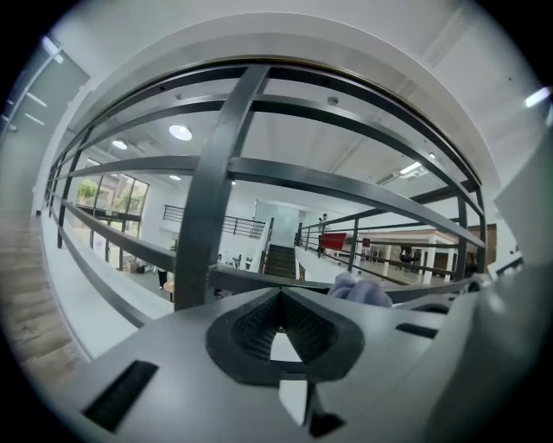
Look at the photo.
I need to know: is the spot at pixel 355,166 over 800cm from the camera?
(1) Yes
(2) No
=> 2
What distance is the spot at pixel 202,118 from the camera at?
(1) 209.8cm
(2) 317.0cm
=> 2
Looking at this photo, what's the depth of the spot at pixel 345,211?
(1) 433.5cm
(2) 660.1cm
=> 2
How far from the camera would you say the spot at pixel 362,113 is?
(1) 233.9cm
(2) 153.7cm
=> 1
